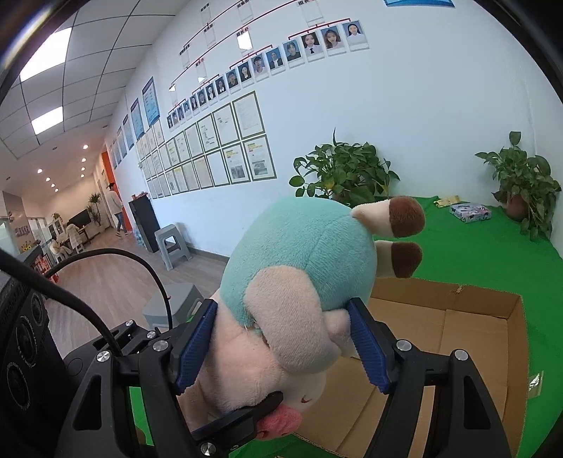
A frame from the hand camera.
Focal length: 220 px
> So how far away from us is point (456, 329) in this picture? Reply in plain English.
By my estimate, point (456, 329) is 35 cm from the camera.
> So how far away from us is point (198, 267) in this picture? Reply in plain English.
By my estimate, point (198, 267) is 247 cm from the camera.
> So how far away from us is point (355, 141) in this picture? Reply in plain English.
By my estimate, point (355, 141) is 106 cm from the camera.
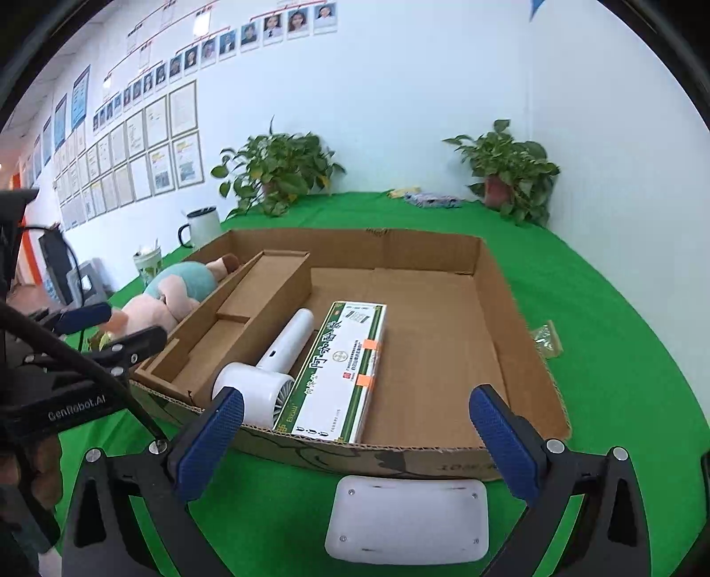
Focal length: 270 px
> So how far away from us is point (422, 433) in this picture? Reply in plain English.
By my estimate, point (422, 433) is 21 cm from the camera.
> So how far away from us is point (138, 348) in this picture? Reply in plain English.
By my estimate, point (138, 348) is 12 cm from the camera.
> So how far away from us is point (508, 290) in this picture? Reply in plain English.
By my estimate, point (508, 290) is 27 cm from the camera.
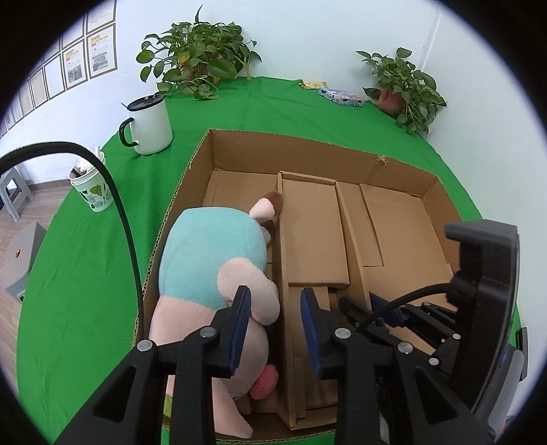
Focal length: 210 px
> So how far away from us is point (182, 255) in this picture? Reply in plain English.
By my estimate, point (182, 255) is 14 cm from the camera.
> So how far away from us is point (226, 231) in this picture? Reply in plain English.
By my estimate, point (226, 231) is 15 cm from the camera.
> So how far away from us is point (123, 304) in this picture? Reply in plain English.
By my estimate, point (123, 304) is 19 cm from the camera.
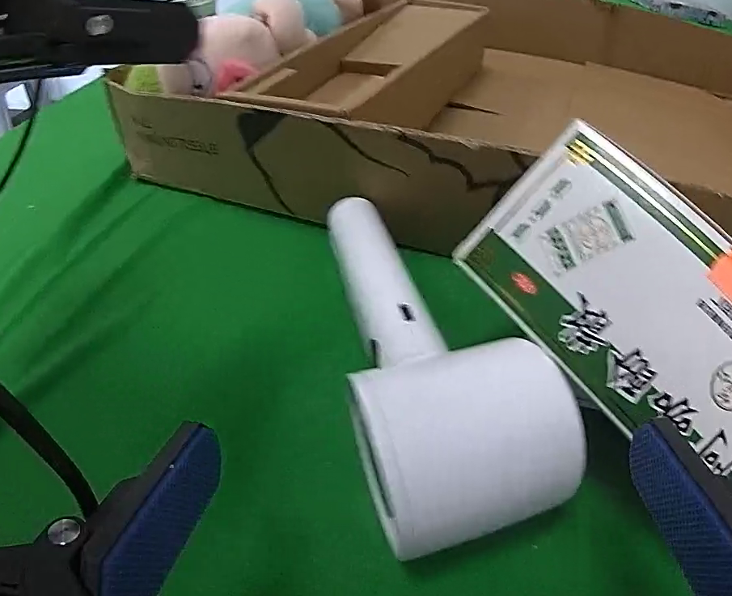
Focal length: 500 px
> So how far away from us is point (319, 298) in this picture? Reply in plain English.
By my estimate, point (319, 298) is 23 cm from the camera.
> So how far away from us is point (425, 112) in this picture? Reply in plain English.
By my estimate, point (425, 112) is 31 cm from the camera.
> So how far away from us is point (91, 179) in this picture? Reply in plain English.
By my estimate, point (91, 179) is 33 cm from the camera.
